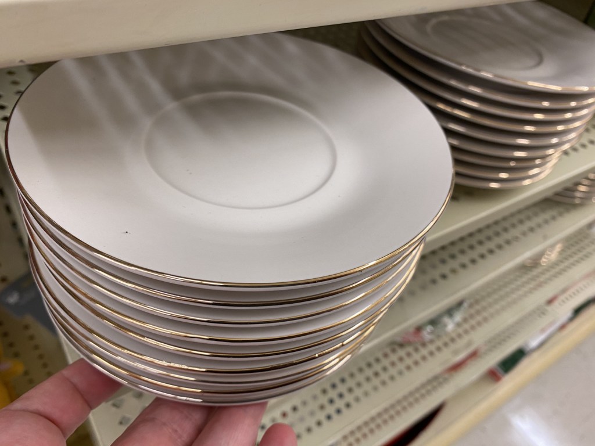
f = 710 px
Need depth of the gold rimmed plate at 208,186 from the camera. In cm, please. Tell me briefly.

In camera coordinates, the gold rimmed plate at 208,186 has a depth of 24.1 cm.

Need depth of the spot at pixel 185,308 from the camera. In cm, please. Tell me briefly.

In camera coordinates, the spot at pixel 185,308 has a depth of 21.0 cm.

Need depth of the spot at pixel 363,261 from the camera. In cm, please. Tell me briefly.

In camera coordinates, the spot at pixel 363,261 has a depth of 21.3 cm.

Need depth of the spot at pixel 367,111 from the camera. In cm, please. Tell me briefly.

In camera coordinates, the spot at pixel 367,111 has a depth of 28.1 cm.

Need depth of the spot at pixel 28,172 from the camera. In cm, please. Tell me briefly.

In camera coordinates, the spot at pixel 28,172 has a depth of 21.1 cm.

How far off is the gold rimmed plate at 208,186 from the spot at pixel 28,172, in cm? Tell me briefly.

The spot at pixel 28,172 and the gold rimmed plate at 208,186 are 5.8 cm apart.

